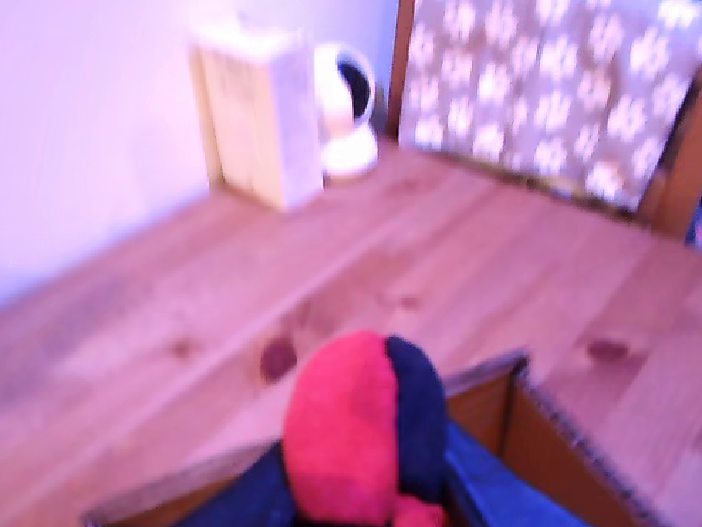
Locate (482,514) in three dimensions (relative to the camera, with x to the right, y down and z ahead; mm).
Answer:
(17, 33, 83)

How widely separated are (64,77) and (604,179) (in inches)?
18.19

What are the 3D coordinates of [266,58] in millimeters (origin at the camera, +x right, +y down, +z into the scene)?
(-67, -162, 511)

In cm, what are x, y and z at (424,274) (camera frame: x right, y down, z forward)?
(5.9, 0.9, 51.8)

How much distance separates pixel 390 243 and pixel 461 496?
467 mm

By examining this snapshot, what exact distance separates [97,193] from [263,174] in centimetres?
14.3

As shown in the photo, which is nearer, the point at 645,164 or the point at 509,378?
the point at 509,378

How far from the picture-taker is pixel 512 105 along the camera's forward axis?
0.623 m

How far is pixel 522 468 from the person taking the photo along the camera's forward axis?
0.230 metres

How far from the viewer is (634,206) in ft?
1.921

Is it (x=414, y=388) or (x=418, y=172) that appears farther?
(x=418, y=172)

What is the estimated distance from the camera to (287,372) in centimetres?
44.2

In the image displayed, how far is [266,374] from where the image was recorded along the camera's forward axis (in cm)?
44.2

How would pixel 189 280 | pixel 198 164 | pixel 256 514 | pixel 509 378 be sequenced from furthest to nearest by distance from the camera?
1. pixel 198 164
2. pixel 189 280
3. pixel 509 378
4. pixel 256 514

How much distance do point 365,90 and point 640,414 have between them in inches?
14.86

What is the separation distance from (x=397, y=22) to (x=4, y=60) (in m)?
0.429

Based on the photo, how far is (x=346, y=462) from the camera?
3.24 inches

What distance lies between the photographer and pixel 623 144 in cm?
57.4

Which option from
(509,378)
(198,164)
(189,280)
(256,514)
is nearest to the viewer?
(256,514)

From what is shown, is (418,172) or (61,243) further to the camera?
(418,172)

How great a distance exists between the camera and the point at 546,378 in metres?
0.431

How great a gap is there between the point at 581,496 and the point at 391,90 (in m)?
0.562

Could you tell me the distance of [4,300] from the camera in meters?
0.511
